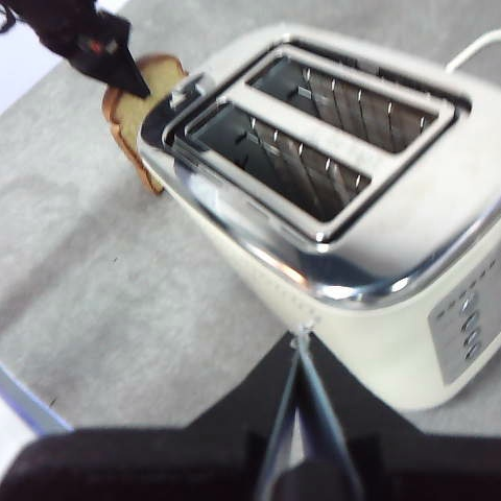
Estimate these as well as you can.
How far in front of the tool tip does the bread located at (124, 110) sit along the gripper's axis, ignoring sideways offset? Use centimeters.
About 40.4 cm.
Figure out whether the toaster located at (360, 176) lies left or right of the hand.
For the toaster located at (360, 176), it's right.
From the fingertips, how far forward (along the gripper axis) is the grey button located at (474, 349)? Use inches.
Estimated 5.2 in.
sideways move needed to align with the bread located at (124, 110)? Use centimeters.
Roughly 19.2 cm left.
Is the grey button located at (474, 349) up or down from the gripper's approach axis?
Move the gripper down.
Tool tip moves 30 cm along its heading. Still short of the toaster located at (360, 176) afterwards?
no
